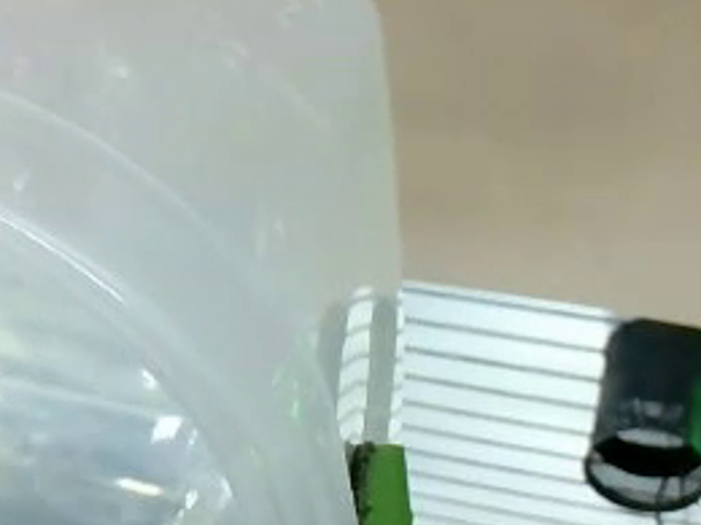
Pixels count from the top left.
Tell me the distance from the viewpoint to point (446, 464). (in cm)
Its depth is about 78.8 centimeters.
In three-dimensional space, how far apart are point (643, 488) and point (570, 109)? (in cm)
The distance is about 30.5 centimeters.
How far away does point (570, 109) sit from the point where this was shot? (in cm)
Looks like 37.0 centimeters.
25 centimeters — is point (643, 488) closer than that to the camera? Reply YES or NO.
NO
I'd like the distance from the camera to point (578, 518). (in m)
About 0.784 meters from the camera.
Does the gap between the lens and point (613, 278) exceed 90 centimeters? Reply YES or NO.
NO
